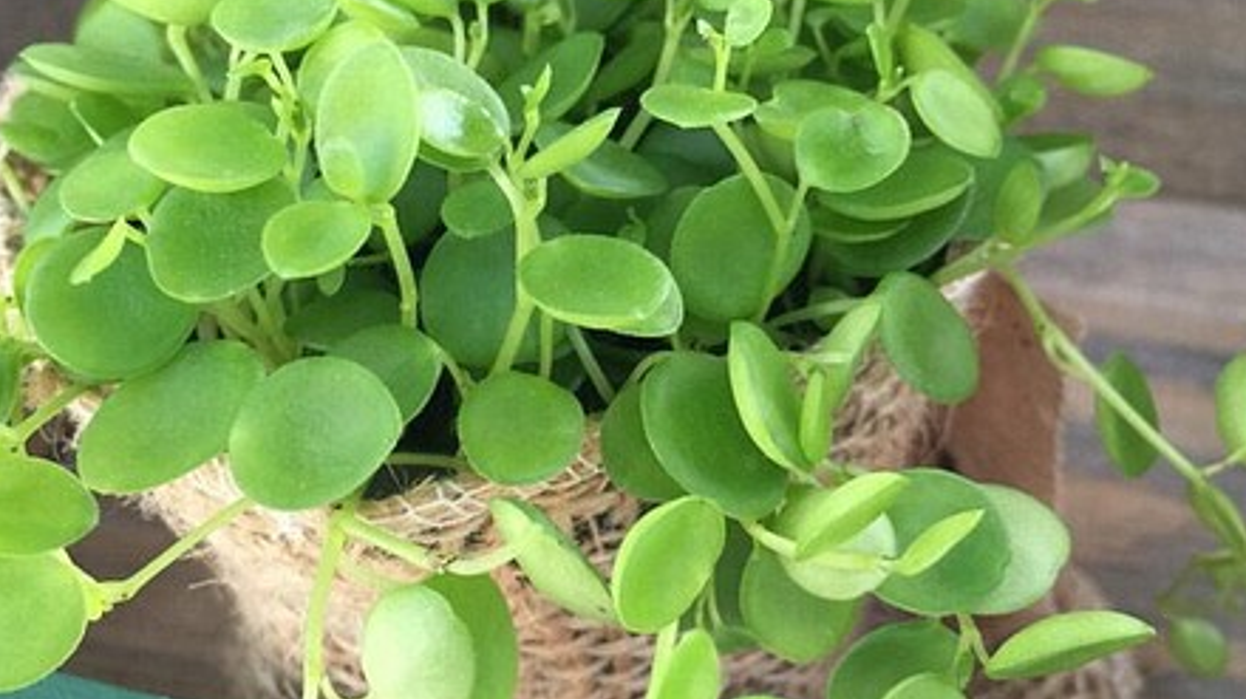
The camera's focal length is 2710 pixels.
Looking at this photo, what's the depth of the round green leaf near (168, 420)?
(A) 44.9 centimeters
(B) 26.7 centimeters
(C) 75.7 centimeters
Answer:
(B)
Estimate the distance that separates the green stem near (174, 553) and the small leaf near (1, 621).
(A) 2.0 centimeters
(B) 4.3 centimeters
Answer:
(A)
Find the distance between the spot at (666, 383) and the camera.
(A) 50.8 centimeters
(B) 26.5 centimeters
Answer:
(B)
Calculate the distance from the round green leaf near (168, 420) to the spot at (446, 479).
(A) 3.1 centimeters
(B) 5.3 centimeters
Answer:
(A)
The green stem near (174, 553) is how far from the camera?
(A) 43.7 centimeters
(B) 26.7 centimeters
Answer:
(B)
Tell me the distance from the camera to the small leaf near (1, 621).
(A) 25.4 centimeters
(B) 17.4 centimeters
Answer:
(A)
